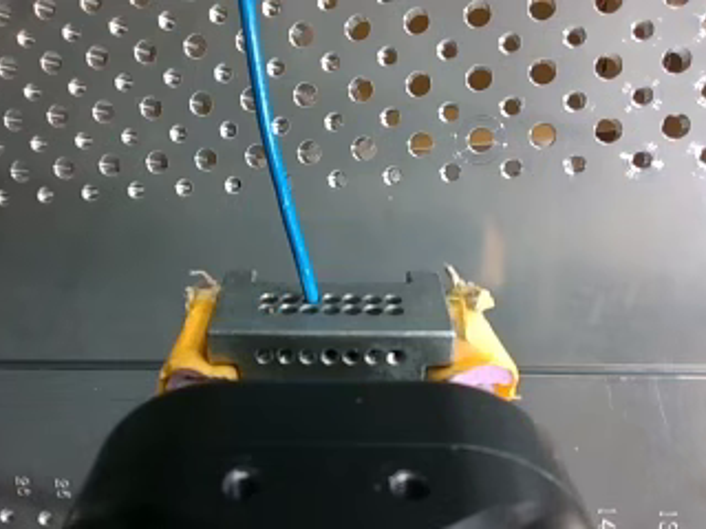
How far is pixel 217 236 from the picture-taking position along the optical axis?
0.818 feet

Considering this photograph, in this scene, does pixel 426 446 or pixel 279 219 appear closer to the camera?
pixel 426 446

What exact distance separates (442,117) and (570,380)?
0.331 ft

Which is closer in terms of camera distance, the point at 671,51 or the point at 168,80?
the point at 671,51

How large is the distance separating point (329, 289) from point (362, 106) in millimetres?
122

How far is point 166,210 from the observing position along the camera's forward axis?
0.827 ft

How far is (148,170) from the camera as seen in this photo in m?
0.25

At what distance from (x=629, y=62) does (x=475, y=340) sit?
13.6cm

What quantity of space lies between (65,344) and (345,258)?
4.92 inches

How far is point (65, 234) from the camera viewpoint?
0.860 feet

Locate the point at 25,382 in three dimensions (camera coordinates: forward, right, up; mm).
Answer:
(276, -139, -50)

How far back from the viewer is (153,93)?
24.6cm

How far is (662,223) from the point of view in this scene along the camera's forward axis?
21.9 cm

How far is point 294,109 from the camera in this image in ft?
0.78

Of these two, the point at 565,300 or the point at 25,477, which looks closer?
the point at 565,300

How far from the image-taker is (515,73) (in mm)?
221

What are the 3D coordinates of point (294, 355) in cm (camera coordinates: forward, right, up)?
(11.5, -1.0, -1.6)
